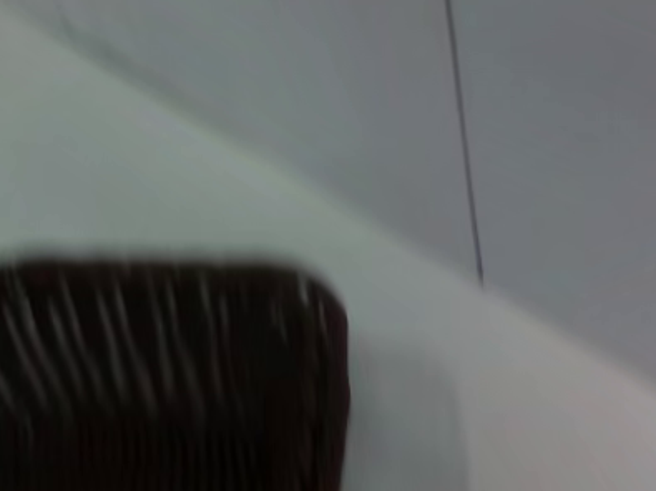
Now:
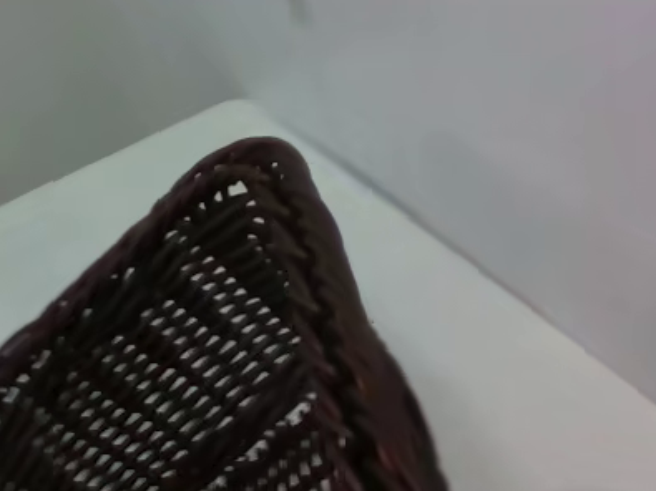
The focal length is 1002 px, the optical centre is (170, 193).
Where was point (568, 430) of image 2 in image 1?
[282, 239]
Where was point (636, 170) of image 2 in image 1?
[311, 11]
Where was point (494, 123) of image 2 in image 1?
out of view
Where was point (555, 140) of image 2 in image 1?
out of view
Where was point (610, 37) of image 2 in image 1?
out of view
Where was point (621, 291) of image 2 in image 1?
[312, 116]
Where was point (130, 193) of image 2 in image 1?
out of view
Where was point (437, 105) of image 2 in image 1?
out of view
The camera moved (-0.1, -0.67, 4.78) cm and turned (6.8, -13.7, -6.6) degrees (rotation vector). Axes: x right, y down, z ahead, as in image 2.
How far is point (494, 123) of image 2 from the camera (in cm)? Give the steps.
Match in image 1: out of view, so can't triangulate
Depth ~ 48.8 cm
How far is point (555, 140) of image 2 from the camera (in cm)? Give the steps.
Match in image 1: out of view, so can't triangulate
Depth ~ 44.3 cm
